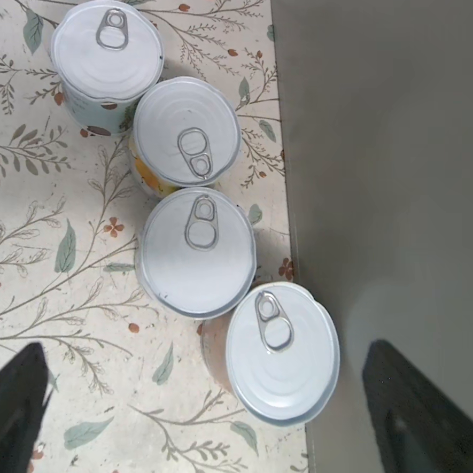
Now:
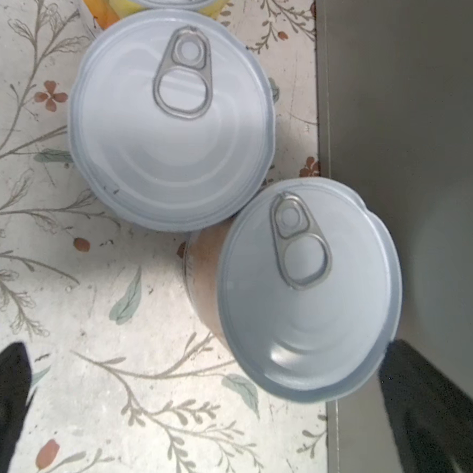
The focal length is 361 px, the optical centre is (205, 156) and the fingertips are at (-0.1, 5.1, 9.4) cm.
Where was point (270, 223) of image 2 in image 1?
[255, 310]
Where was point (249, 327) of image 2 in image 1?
[245, 378]
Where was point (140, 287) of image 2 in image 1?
[173, 357]
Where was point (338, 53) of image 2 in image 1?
[300, 185]
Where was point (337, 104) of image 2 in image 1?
[301, 221]
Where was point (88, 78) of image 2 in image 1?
[148, 229]
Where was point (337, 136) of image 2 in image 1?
[302, 242]
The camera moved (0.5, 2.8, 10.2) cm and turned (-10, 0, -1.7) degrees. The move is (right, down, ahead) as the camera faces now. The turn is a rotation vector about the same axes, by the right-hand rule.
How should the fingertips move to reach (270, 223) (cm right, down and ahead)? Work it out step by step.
Same point in image 1: (255, 310)
Lens distortion: small
Without the rotation = (255, 310) rotated by (10, 0, 1.7) degrees = (249, 241)
Shift in x = 249 - 270 = -21 px
Pixels from centre = 249 - 205 = 44 px
Depth = (focal length × move right - pixels from centre × move ahead) / shift = (361 × 0.5 - 44 × 10.2) / (-21) = (180.5 - 448.8) / (-21) = -268.3 / (-21) = 12.8 cm
Right of the camera ≈ 2.3 cm
Down from the camera ≈ 2.2 cm
Offset = (right, down, depth) - fingertips = (2.3, 2.2, 12.8) - (-0.1, 5.1, 9.4) = (2.4, -2.9, 3.4) cm
Is that point where the fingertips would close? no
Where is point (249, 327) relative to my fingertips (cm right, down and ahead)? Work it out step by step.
Same point in image 1: (245, 378)
Lens distortion: small, but non-square pixels can throw off triangulation
Depth ≈ 12.6 cm
Right of the camera ≈ 1.6 cm
Down from the camera ≈ 5.6 cm
Offset = (right, down, depth) - fingertips = (1.6, 5.6, 12.6) - (-0.1, 5.1, 9.4) = (1.7, 0.5, 3.2) cm
Is that point where the fingertips would close? no
